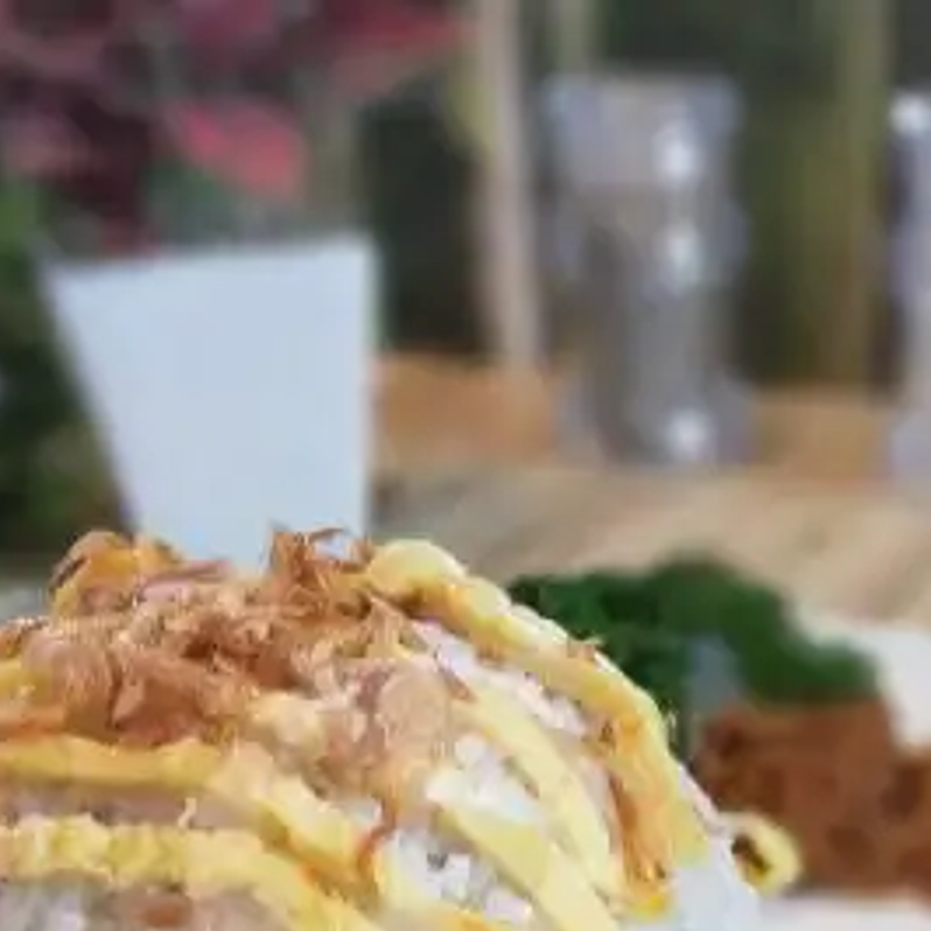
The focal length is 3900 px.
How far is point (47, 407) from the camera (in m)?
0.81
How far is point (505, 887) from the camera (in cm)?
49.0
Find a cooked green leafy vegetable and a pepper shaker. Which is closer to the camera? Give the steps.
Cooked green leafy vegetable: pixel (694, 621), depth ≈ 62.4 cm
Pepper shaker: pixel (649, 264), depth ≈ 86.8 cm
Compare the depths: 62.4 < 86.8
Closer to the camera: cooked green leafy vegetable
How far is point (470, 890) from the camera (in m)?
0.49
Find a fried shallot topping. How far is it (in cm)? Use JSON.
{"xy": [211, 656], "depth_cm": 49.9}
